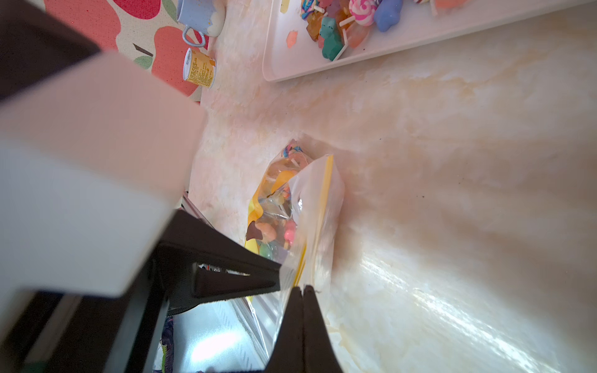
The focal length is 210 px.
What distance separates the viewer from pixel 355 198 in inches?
7.77

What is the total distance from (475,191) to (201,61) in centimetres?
60.2

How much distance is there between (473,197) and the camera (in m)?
0.133

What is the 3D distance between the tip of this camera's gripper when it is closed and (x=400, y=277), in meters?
0.104

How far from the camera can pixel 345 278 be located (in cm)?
19.8

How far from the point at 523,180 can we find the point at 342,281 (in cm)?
15.0

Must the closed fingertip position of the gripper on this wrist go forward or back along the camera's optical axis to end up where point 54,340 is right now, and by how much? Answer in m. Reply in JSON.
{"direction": "back", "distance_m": 0.036}

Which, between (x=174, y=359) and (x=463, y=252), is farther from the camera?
(x=174, y=359)

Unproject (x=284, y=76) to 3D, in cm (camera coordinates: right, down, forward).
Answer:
(-2.0, -13.4, 29.1)

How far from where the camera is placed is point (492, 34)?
133 millimetres

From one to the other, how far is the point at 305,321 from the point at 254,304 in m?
0.282

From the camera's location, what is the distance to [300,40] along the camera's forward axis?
11.01 inches

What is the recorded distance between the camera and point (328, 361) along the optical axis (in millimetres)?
59

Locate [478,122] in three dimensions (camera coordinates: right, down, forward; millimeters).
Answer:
(115, -34, 135)

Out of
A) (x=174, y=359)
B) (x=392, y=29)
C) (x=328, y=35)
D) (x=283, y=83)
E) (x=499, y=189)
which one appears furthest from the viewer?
(x=174, y=359)

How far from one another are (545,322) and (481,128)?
10.3 centimetres

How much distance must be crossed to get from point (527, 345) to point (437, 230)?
66mm

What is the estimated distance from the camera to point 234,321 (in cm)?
35.8

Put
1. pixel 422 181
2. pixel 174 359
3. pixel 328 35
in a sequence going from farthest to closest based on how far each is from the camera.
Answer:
pixel 174 359 > pixel 328 35 > pixel 422 181

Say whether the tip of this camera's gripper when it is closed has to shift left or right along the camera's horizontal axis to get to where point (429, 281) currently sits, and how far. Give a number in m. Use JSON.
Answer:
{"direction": "right", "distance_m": 0.091}

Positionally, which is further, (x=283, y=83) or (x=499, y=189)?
(x=283, y=83)

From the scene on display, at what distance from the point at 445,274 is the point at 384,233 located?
47mm

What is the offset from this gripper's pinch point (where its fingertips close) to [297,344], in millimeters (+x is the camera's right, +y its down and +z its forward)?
(-1, -3, -30)

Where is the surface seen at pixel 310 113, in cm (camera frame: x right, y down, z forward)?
(1.4, -7.6, 25.6)

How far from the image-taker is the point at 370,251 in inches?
7.16

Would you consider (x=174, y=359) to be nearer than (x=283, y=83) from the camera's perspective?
No

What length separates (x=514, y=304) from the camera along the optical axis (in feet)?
0.382
